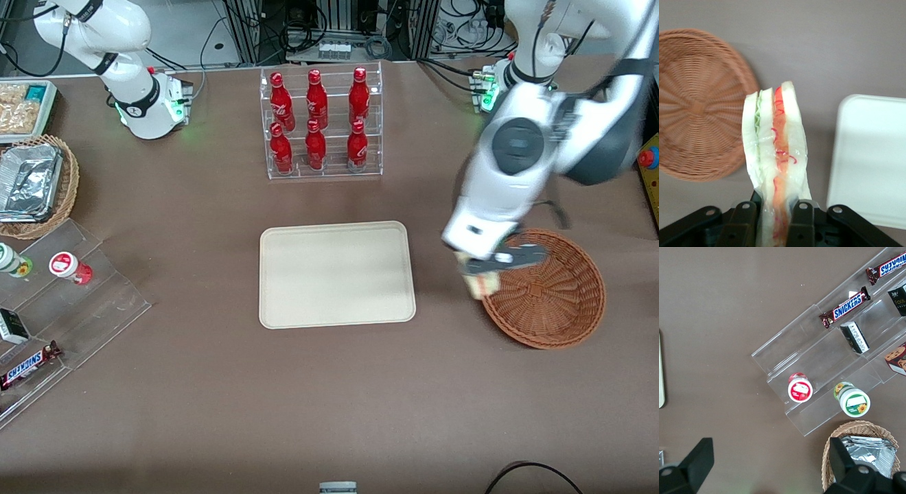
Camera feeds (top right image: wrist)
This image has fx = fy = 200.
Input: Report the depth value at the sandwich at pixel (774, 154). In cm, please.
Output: 14.5 cm
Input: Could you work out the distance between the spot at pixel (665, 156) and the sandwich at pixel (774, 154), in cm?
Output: 38.5 cm
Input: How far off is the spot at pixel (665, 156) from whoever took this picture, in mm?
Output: 437 mm
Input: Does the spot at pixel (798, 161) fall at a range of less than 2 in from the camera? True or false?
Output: false
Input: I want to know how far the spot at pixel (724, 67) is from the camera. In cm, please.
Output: 40.6 cm
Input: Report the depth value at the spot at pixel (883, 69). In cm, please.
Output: 36.7 cm
